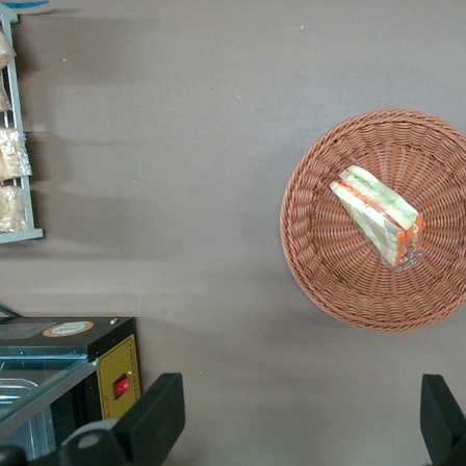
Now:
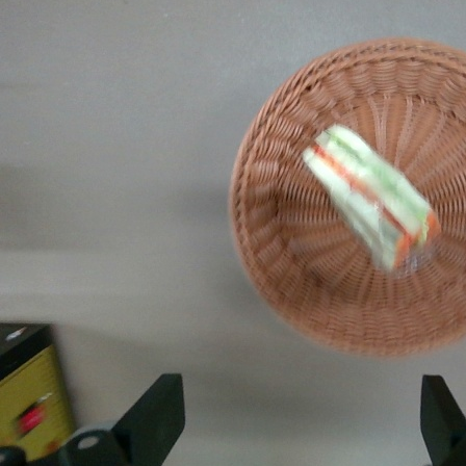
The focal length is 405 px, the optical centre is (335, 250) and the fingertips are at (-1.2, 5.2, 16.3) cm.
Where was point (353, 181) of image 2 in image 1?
[366, 199]
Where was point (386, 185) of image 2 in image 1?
[388, 200]
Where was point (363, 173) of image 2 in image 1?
[373, 194]
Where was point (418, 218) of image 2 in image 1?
[411, 219]
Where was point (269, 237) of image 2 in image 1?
[306, 244]
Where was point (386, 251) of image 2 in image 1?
[390, 244]
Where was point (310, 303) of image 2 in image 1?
[335, 292]
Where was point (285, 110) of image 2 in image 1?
[319, 155]
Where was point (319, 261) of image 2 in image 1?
[342, 263]
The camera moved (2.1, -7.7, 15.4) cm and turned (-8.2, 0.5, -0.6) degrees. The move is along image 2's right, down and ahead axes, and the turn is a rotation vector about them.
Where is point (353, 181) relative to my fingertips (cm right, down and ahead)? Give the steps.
In image 1: (366, 199)
Lens distortion: small
With the camera's turn undone = (366, 199) rotated by (8.2, -0.5, 0.6) degrees = (364, 139)
Shift in y = 139 − 181 = -42 px
Pixels from centre = 139 − 250 = -111 px
Depth = (focal length × move down − pixels from centre × move ahead) / shift = (405 × (-7.7) − (-111) × 15.4) / (-42) = (-3118.5 − (-1709.4)) / (-42) = -1409.1 / (-42) = 33.5 cm
Right of the camera = (x − centre x) × depth / focal length = (353 − 335) × 33.5 / 405 = 1.5 cm
Down from the camera = (y − centre y) × depth / focal length = (181 − 250) × 33.5 / 405 = -5.7 cm
From the fingertips = (right, down, depth) − fingertips = (1.5, -5.7, 33.5) − (-1.2, 5.2, 16.3) = (2.7, -10.9, 17.2) cm
Between the fingers? no
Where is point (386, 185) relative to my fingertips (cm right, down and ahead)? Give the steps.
In image 1: (388, 200)
Lens distortion: small
With the camera's turn undone = (388, 200) rotated by (8.2, -0.5, 0.6) degrees = (387, 140)
Shift in y = 140 − 185 = -45 px
Pixels from centre = 140 − 250 = -110 px
Depth = (focal length × move down − pixels from centre × move ahead) / shift = (405 × (-7.7) − (-110) × 15.4) / (-45) = (-3118.5 − (-1694)) / (-45) = -1424.5 / (-45) = 31.7 cm
Right of the camera = (x − centre x) × depth / focal length = (386 − 335) × 31.7 / 405 = 4.0 cm
Down from the camera = (y − centre y) × depth / focal length = (185 − 250) × 31.7 / 405 = -5.1 cm
From the fingertips = (right, down, depth) − fingertips = (4.0, -5.1, 31.7) − (-1.2, 5.2, 16.3) = (5.2, -10.3, 15.4) cm
Between the fingers? no
